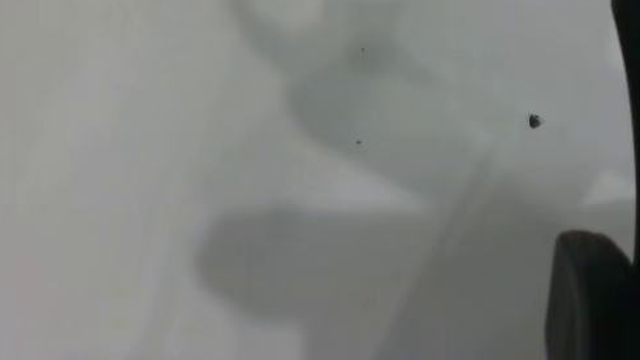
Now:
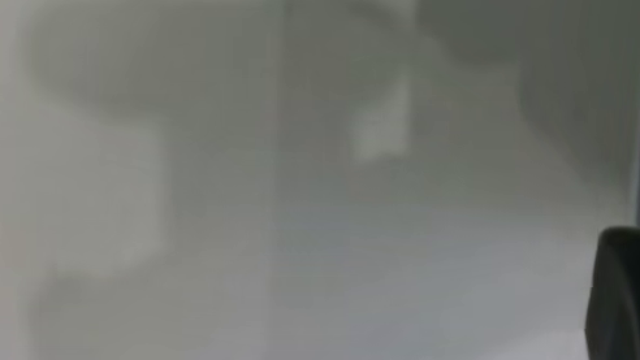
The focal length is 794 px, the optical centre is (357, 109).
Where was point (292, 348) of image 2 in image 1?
out of view
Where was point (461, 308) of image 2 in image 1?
out of view
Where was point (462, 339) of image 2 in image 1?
out of view
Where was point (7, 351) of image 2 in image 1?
out of view
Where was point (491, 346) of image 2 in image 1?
out of view
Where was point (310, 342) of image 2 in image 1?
out of view
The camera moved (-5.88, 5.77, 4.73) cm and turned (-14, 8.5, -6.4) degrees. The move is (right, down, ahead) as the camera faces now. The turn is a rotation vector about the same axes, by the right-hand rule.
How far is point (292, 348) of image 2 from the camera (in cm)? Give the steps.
In image 1: out of view, so can't triangulate
Depth ≈ 20.4 cm
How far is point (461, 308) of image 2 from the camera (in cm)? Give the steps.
In image 1: out of view, so can't triangulate
Depth ≈ 21.4 cm
